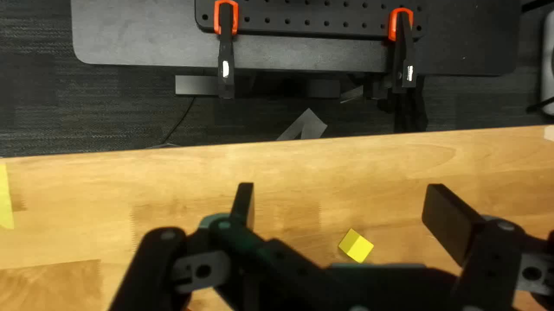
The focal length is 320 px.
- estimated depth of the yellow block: 462 mm
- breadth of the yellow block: 43 mm
